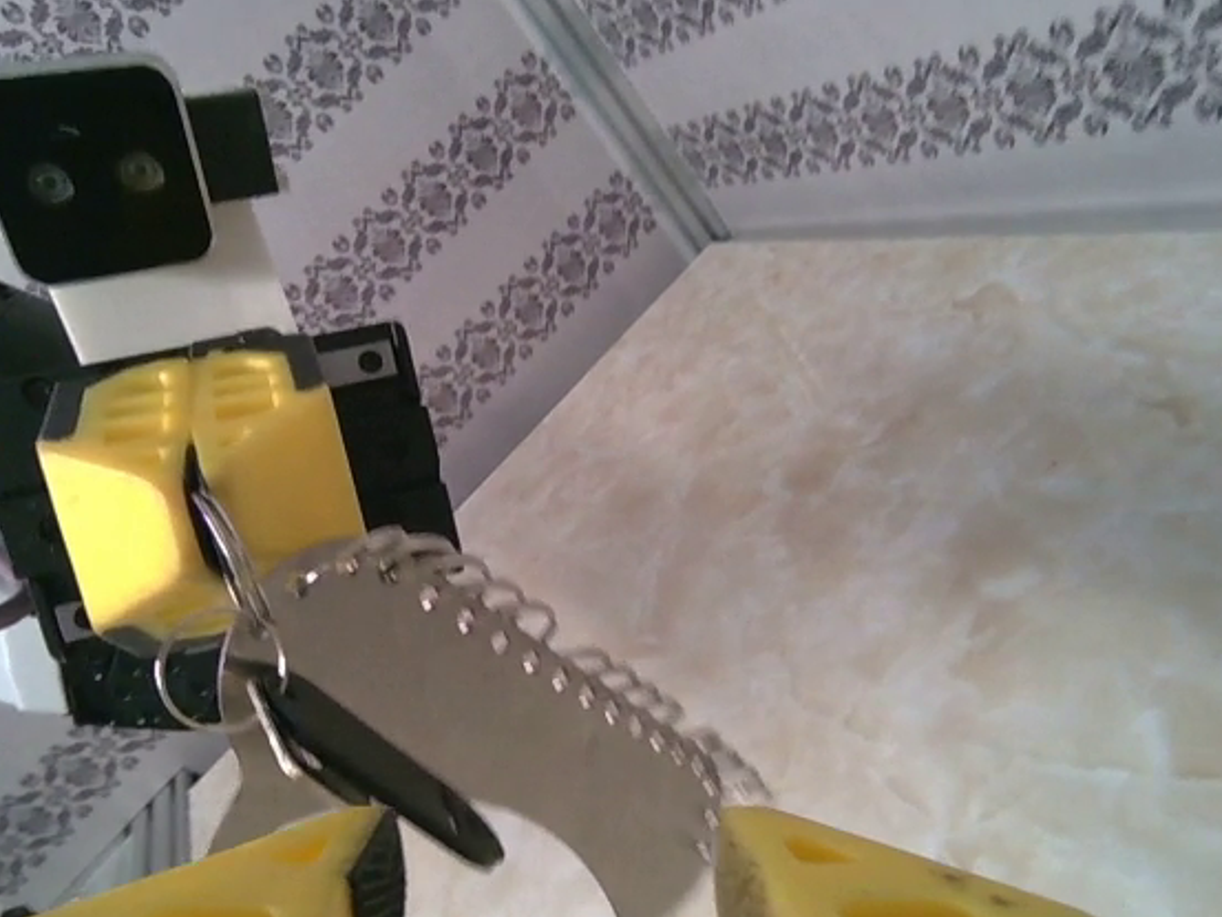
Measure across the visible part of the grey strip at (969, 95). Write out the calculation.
Real size ≈ 6.7 cm
Endpoints: (963, 48), (978, 153)
Size in the image = √((978 - 963)² + (153 - 48)²) = 106 px
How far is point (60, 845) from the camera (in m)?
0.794
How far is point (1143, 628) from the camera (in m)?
0.321
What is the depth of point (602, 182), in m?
0.835
